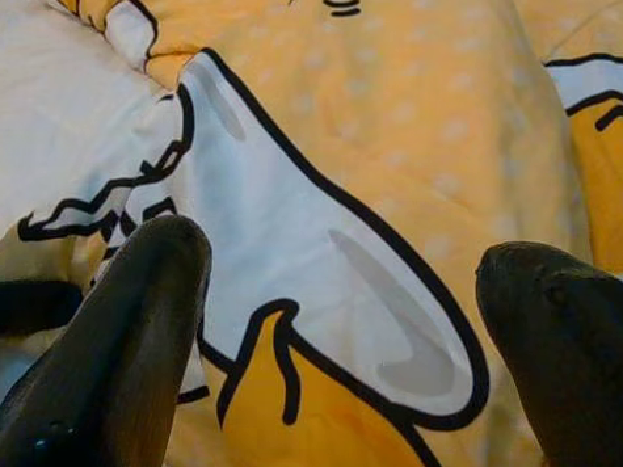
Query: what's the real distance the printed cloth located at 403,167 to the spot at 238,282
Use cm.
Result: 8.8 centimetres
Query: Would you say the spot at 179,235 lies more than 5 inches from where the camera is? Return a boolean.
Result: false
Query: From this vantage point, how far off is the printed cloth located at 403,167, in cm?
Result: 22.9 centimetres
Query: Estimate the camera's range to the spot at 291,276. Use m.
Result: 0.230 metres
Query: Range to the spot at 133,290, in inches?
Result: 2.9 inches
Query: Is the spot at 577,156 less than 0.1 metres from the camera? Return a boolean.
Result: false
